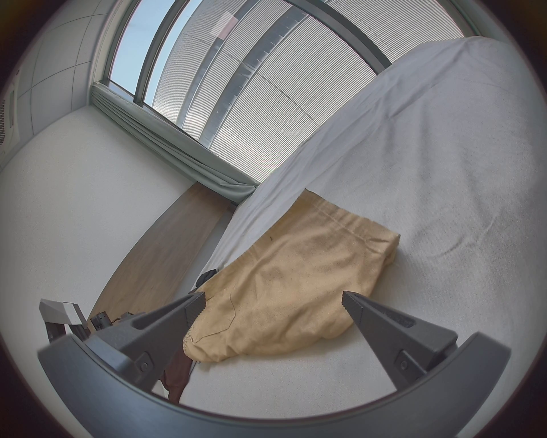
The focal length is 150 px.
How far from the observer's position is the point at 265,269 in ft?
0.862

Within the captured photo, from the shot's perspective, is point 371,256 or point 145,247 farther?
point 145,247

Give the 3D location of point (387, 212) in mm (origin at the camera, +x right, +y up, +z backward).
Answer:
(134, 8, -144)

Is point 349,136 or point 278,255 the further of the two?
point 349,136

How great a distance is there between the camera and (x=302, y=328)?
0.114 meters

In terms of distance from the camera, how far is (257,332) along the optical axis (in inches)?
6.21

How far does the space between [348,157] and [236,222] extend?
2.547ft

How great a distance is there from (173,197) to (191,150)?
0.411 metres

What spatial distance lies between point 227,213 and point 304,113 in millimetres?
1036

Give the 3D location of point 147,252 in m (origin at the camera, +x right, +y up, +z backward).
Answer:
(-0.805, -0.212, -0.763)

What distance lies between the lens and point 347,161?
28.8cm

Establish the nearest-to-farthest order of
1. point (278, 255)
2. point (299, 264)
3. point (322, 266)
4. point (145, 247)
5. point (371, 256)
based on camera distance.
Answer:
point (371, 256) → point (322, 266) → point (299, 264) → point (278, 255) → point (145, 247)

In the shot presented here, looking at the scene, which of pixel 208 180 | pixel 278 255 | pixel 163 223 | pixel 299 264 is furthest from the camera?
pixel 208 180

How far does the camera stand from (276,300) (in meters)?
0.178

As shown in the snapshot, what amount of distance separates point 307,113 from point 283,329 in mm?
1169

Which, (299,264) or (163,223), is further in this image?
(163,223)

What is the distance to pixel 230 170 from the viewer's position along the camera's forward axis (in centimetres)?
117.7

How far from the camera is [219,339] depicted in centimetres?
21.9

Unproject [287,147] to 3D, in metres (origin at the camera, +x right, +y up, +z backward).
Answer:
(0.118, 0.561, -1.079)

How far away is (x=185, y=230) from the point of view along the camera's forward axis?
1.005 metres

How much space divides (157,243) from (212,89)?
3.964ft

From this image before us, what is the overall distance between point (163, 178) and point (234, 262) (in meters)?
1.235

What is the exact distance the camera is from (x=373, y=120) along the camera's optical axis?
291mm
